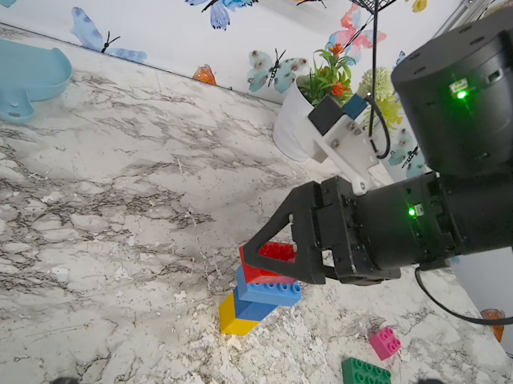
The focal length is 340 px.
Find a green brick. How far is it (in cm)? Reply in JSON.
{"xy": [364, 377], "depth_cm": 42.6}
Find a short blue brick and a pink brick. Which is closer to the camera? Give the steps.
Short blue brick: at (268, 294), depth ≈ 30.9 cm
Pink brick: at (384, 343), depth ≈ 47.5 cm
Compare the depths: 30.9 < 47.5
Closer: short blue brick
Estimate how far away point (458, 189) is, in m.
0.182
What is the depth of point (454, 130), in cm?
16.5
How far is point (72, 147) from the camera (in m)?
0.449
